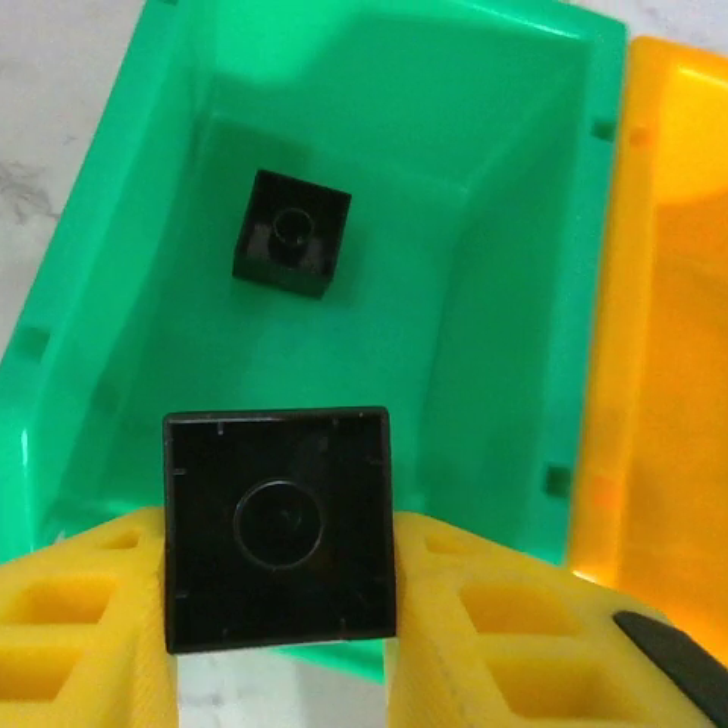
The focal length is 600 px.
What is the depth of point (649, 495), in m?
0.208
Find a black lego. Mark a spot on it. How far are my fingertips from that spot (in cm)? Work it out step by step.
Where the fingertips would meet: at (283, 546), depth ≈ 9.5 cm
Black lego: at (279, 522), depth ≈ 8.4 cm
Ahead = object depth - fingertip depth = 8.4 - 9.5 = -1.1 cm
Right of the fingertips ≈ -0.1 cm
Down from the fingertips ≈ -0.7 cm
Distance = √(ahead² + right² + down²) = √((-1.1)² + (-0.1)² + (-0.7)²) = 1.3 cm
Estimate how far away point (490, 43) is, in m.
0.161
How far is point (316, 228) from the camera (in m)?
0.194
